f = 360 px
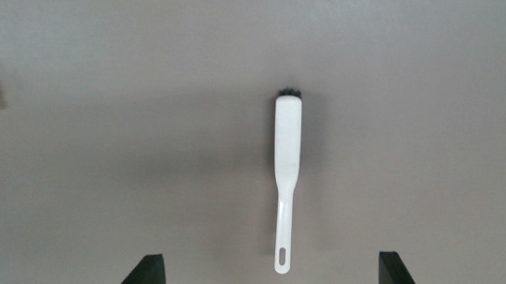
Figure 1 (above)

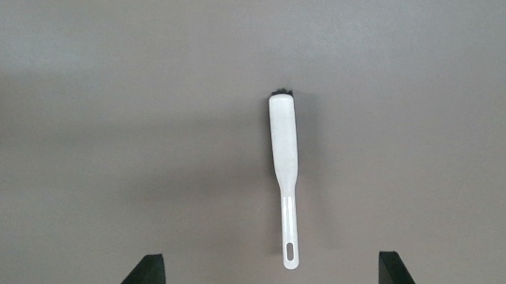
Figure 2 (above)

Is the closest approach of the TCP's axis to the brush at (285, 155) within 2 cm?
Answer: no
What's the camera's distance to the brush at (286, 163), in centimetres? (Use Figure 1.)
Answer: roughly 55.9 cm
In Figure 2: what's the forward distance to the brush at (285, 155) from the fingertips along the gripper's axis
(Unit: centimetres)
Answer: roughly 41.7 cm
